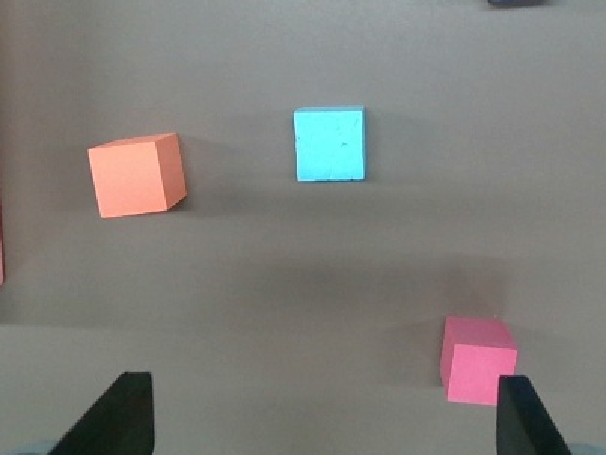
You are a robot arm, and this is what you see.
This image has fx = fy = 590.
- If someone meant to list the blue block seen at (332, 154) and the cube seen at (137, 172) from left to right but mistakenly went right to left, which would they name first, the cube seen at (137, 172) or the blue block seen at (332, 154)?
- The blue block.
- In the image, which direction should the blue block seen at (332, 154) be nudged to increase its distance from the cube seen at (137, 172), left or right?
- Right.
